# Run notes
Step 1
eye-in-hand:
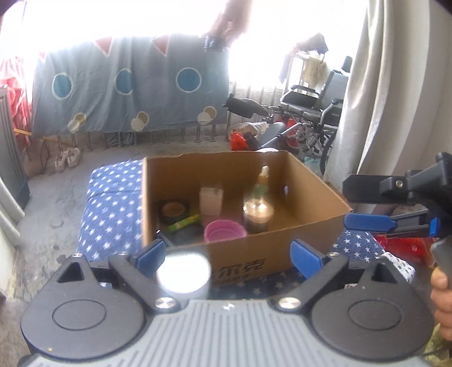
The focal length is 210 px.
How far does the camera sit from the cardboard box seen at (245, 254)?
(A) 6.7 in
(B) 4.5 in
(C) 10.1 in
(C) 10.1 in
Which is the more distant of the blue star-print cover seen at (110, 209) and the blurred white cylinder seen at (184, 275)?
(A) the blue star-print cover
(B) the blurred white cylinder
(A) the blue star-print cover
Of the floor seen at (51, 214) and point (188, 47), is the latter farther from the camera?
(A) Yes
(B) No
(A) Yes
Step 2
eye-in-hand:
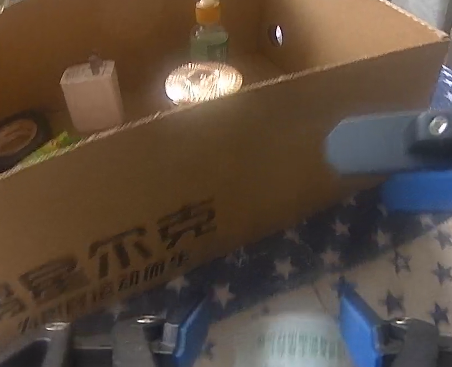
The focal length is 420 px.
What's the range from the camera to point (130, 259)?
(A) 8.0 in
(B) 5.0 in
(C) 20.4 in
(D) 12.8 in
(A) 8.0 in
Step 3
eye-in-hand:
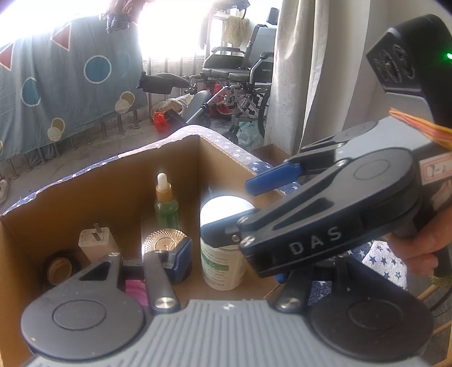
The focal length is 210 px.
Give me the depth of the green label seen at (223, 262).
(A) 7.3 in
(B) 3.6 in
(A) 7.3 in
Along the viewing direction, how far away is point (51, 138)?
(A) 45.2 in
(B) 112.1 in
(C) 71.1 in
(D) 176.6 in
(A) 45.2 in
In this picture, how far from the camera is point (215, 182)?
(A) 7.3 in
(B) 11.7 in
(B) 11.7 in
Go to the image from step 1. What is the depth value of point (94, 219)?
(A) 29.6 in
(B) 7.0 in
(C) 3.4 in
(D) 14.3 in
(D) 14.3 in
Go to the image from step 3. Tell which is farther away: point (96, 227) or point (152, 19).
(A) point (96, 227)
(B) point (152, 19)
(B) point (152, 19)
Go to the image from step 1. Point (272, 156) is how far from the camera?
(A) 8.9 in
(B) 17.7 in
(B) 17.7 in
